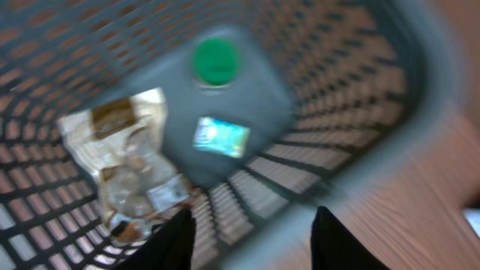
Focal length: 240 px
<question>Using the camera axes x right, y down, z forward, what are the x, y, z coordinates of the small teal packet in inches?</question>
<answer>(-1.2, 0.1, 15.3)</answer>
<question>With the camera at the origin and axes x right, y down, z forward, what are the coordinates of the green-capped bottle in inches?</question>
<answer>(-1.4, -4.2, 13.8)</answer>
